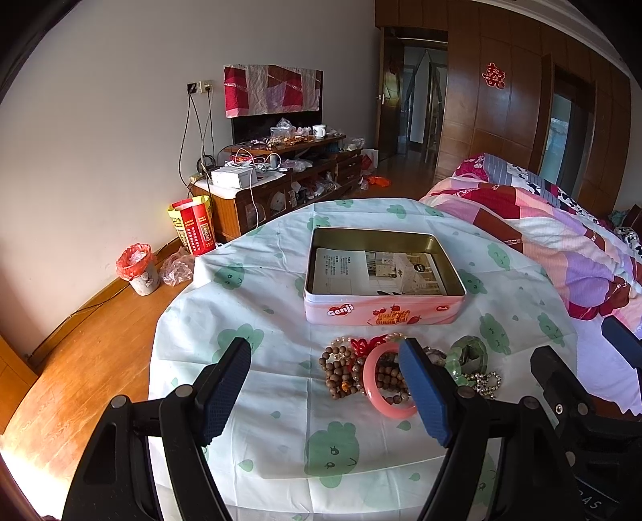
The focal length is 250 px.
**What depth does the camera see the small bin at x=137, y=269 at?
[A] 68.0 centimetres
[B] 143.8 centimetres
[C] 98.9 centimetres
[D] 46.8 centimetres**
C

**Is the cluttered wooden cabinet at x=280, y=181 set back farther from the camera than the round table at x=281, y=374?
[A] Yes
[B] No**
A

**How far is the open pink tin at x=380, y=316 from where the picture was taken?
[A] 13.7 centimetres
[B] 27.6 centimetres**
B

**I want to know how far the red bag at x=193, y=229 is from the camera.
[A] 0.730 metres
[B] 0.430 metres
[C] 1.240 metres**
C

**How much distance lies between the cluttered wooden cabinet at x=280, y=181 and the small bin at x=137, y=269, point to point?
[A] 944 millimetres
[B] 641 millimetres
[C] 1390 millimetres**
A

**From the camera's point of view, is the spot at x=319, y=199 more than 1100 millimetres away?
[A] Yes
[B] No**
A

